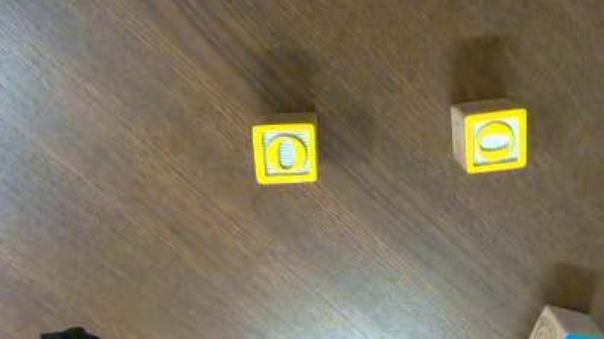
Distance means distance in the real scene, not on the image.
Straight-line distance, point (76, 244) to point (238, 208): 10 centimeters.
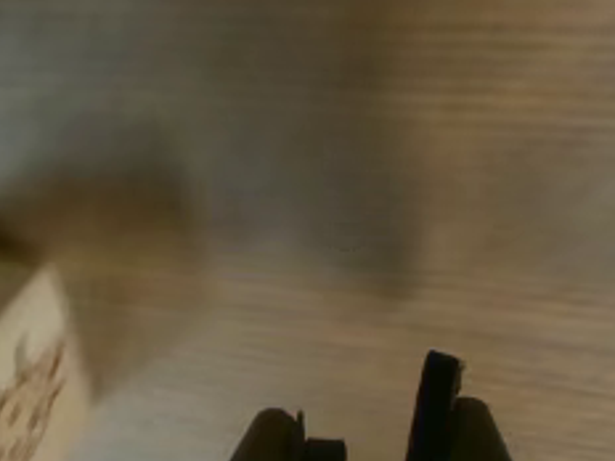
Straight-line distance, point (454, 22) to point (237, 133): 3 centimeters.
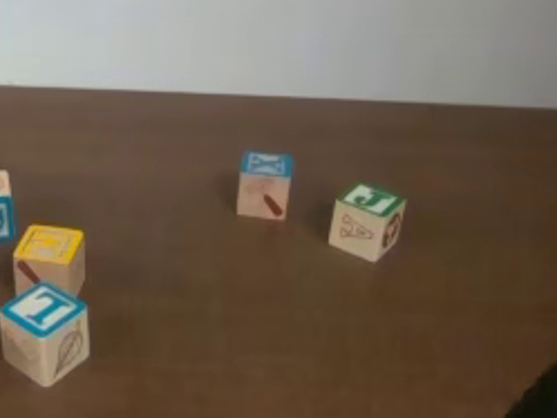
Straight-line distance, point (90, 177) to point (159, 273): 12 centimeters.
